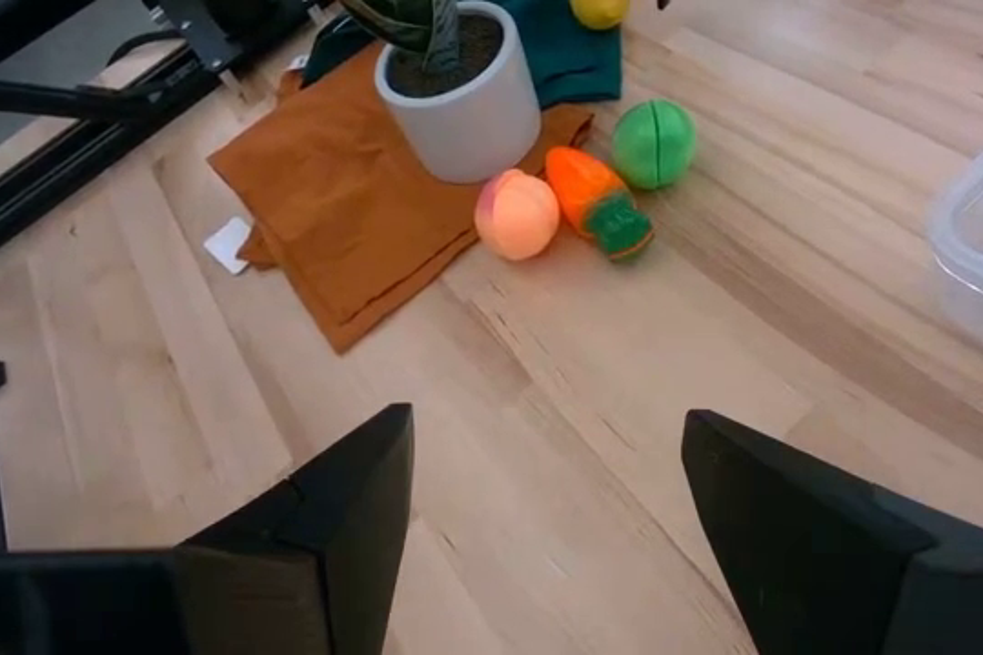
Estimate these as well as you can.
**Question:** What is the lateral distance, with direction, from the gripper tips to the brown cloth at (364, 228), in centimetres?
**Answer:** 9.7 centimetres to the left, roughly.

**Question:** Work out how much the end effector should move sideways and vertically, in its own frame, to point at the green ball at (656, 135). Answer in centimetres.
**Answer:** Aligning the claw with the green ball at (656, 135) in gripper coordinates takes 8.4 centimetres to the right and 4.3 centimetres up.

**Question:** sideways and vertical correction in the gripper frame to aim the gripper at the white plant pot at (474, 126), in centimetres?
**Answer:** It's 1.9 centimetres to the left and 4.7 centimetres up.

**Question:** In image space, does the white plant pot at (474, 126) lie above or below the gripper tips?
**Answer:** The white plant pot at (474, 126) appears above the gripper tips in the frame.

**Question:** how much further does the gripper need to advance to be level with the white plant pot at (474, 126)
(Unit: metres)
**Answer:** Something like 0.296 metres.

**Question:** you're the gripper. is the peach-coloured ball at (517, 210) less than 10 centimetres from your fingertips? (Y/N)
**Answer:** N

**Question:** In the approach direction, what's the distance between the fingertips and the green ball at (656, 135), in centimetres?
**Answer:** Roughly 25.3 centimetres.

